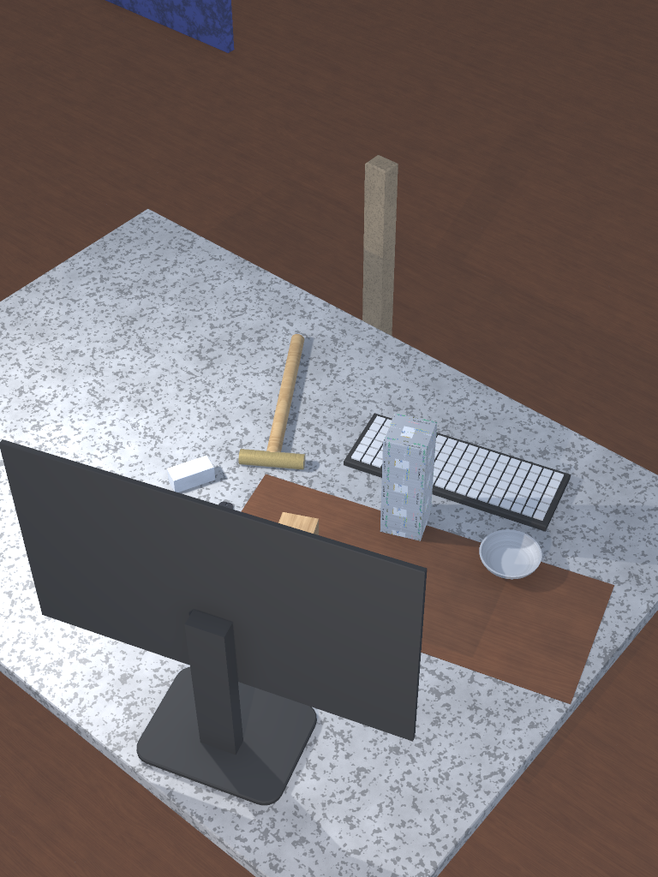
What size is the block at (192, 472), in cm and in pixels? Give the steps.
Actual size ≈ 7.6 cm
Edge pixels: (168, 481), (212, 466)
Size in pixels = √((212 - 168)² + (481 - 466)²) = 46 px
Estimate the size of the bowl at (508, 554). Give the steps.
Actual size ≈ 9.5 cm
Edge pixels: (480, 554), (541, 554)
Size in pixels = 541 - 480 = 61 px
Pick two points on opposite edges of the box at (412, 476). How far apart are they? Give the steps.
Actual size ≈ 8.2 cm
Edge pixels: (382, 475), (433, 478)
Size in pixels = √((433 - 382)² + (478 - 475)²) = 51 px
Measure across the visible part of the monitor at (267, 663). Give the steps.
Actual size ≈ 54.8 cm
Edge pixels: (36, 593), (417, 709)
Size in pixels = √((417 - 36)² + (709 - 593)²) = 398 px
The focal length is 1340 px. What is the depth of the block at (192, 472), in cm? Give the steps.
Distance from the camera = focal length × actual size / size in pixels = 1340 × 7.6 / 46 = 221.4 cm
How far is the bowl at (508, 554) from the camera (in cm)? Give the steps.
Distance from the camera = focal length × actual size / size in pixels = 1340 × 9.5 / 61 = 208.7 cm
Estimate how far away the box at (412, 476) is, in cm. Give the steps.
Distance from the camera = focal length × actual size / size in pixels = 1340 × 8.2 / 51 = 215.5 cm
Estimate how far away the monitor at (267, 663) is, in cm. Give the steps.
Distance from the camera = focal length × actual size / size in pixels = 1340 × 54.8 / 398 = 184.5 cm
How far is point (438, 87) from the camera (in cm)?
484.5
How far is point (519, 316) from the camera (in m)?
3.92
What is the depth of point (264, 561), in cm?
157.6
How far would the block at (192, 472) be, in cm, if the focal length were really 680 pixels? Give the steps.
Distance from the camera = focal length × actual size / size in pixels = 680 × 7.6 / 46 = 112.3 cm
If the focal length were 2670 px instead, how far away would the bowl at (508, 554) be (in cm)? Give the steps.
Distance from the camera = focal length × actual size / size in pixels = 2670 × 9.5 / 61 = 415.8 cm
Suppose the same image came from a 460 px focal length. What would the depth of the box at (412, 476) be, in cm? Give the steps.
Distance from the camera = focal length × actual size / size in pixels = 460 × 8.2 / 51 = 74.0 cm
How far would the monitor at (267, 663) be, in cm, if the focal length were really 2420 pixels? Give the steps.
Distance from the camera = focal length × actual size / size in pixels = 2420 × 54.8 / 398 = 333.2 cm
